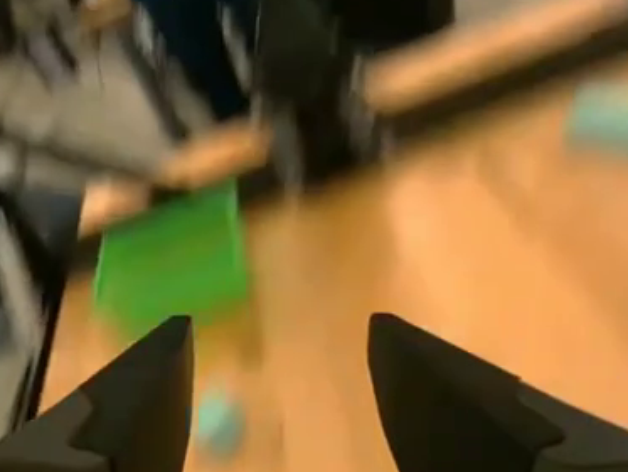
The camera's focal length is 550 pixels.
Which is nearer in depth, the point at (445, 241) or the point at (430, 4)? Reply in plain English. The point at (445, 241) is closer.
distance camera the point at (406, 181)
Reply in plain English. Looks like 578 millimeters.
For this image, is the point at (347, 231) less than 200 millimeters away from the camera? No.
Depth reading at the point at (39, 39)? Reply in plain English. Depth: 1689 millimeters.
